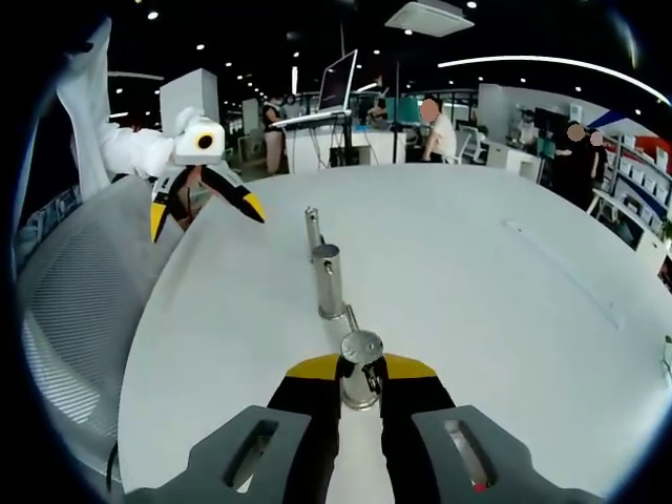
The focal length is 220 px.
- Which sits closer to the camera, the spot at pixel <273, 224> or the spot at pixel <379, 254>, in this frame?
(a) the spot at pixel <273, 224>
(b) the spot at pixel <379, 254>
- (b) the spot at pixel <379, 254>
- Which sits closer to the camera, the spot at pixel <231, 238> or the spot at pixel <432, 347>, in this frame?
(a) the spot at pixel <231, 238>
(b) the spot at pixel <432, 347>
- (b) the spot at pixel <432, 347>
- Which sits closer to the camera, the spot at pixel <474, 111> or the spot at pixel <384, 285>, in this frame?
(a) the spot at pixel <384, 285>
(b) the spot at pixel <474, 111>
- (a) the spot at pixel <384, 285>
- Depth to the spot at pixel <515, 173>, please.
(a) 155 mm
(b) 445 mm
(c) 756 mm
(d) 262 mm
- (c) 756 mm
